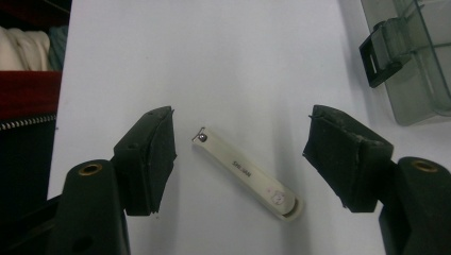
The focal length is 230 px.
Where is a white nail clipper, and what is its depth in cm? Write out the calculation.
Position in the image: (272, 193)
Edge pixels: (197, 134), (298, 215)
Size in pixels = sqrt((298 - 197)**2 + (215 - 134)**2) = 129 px
Real size ~ 7.1 cm
Distance from the camera = focal length * real size / size in pixels = 230 * 7.1 / 129 = 12.7 cm
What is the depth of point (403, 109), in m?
0.122
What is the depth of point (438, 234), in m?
0.047
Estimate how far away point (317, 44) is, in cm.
14.9
